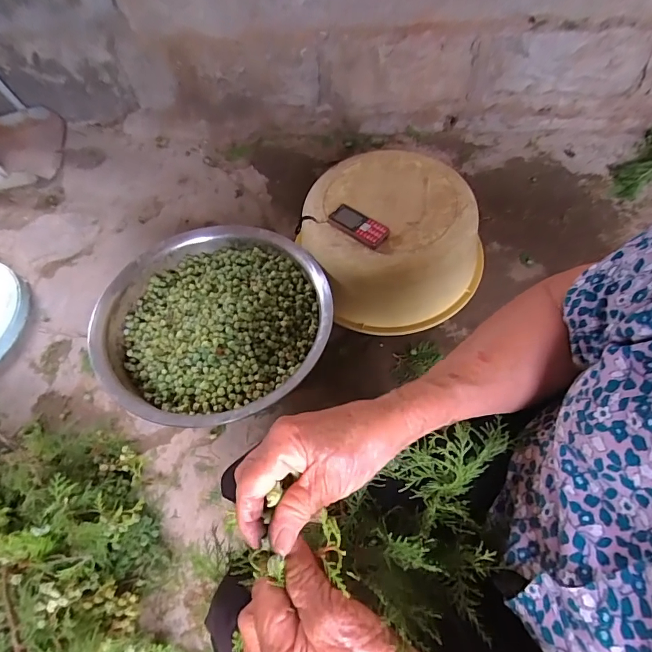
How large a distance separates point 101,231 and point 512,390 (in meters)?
1.181

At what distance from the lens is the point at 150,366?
31.76 inches

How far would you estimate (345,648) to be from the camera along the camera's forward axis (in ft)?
0.747

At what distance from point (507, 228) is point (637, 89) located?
18.43 inches

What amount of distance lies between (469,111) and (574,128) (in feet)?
0.877

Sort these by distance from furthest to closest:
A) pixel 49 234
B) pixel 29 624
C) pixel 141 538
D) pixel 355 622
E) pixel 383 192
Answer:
pixel 49 234, pixel 383 192, pixel 141 538, pixel 29 624, pixel 355 622

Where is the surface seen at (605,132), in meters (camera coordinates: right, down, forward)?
(0.717, -0.498, 1.065)

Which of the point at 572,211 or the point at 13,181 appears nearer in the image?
the point at 572,211

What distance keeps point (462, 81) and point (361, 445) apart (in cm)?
110.6

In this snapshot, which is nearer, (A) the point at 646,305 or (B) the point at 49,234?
(A) the point at 646,305

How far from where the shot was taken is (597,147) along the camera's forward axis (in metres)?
1.062

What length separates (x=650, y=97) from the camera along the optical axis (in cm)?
101.8

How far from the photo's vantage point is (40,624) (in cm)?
59.7

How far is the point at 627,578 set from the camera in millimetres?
230

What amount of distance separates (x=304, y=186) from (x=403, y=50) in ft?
1.352

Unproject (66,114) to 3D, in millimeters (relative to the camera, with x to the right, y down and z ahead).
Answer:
(-866, -705, 1383)

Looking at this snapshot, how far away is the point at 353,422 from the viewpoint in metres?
0.270

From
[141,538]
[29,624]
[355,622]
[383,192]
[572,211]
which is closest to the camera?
[355,622]

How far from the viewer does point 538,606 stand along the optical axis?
0.896 ft

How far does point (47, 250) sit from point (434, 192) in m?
1.034

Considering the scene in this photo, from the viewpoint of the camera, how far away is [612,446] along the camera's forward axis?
24.1 centimetres

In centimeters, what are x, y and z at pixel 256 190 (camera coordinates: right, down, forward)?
(-20.2, -39.4, 120.3)

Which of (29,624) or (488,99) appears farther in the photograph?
(488,99)
